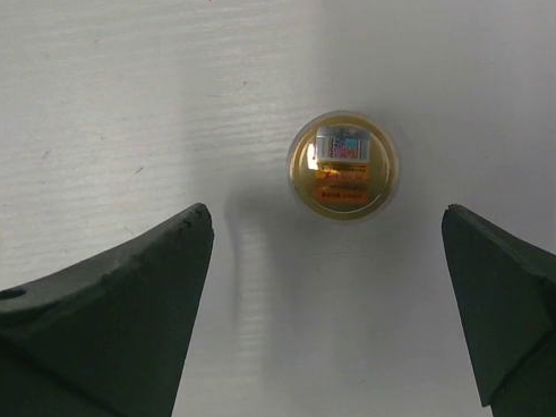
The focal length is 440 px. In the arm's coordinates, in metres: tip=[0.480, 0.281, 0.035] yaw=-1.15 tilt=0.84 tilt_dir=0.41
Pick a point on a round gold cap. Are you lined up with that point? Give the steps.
Round gold cap: at (342, 159)
Spot straight below the gripper: (328, 213)
Offset right in the image ≈ 0.005 m
Offset up in the image ≈ 0.019 m
Image right, in the arm's axes = (cos(yaw), sin(yaw)) = (cos(-1.15), sin(-1.15)) = (0.408, -0.913)
Image up, in the arm's axes = (-sin(yaw), cos(yaw)) = (0.913, 0.408)
Move = offset right · image right + offset up · image up = 0.005 · (0.408, -0.913) + 0.019 · (0.913, 0.408) = (0.019, 0.003) m
Goal = tip + move = (0.480, 0.281) + (0.019, 0.003) = (0.499, 0.284) m
Distance to move = √(0.019² + 0.003²) = 0.019 m
Lined up (within 0.02 m)? 0.019 < 0.02, so yes
